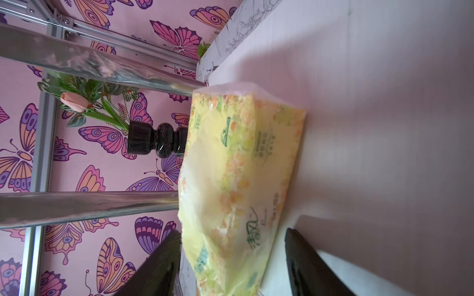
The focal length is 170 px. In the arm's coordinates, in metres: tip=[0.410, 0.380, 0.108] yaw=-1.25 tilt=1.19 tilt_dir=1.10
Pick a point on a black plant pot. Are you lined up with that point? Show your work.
Black plant pot: at (165, 140)
Where the gripper would land, going straight down: (271, 234)
Offset right in the image ≈ -0.418 m
Offset up in the image ≈ 0.163 m
Image right, in the arm's axes = (cos(yaw), sin(yaw)) = (cos(-1.25), sin(-1.25)) = (0.315, -0.949)
Image up, in the arm's axes = (-sin(yaw), cos(yaw)) = (0.949, 0.315)
Move = offset right · image right + offset up · image up = -0.418 · (0.315, -0.949) + 0.163 · (0.949, 0.315) = (0.023, 0.448) m
New position = tip + move = (0.410, 0.380) + (0.023, 0.448) = (0.433, 0.828) m
Distance to move = √(0.023² + 0.448²) = 0.449 m
Lined up (within 0.02 m)? 0.449 ≥ 0.02, so no
